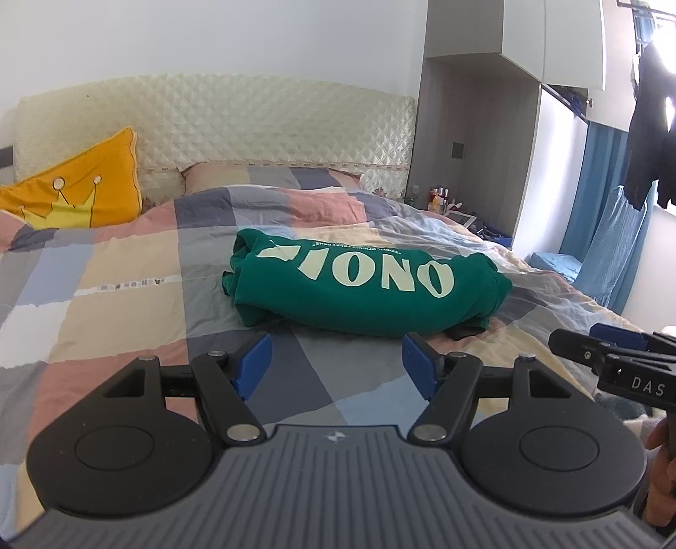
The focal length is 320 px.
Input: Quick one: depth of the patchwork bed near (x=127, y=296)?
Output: It's about 0.506m away.
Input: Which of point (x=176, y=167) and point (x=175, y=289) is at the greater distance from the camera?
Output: Point (x=176, y=167), it's more distant.
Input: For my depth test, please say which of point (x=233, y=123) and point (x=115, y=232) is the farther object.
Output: Looks like point (x=233, y=123).
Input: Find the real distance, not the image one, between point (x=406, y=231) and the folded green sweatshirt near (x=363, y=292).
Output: Best guess: 0.596m.
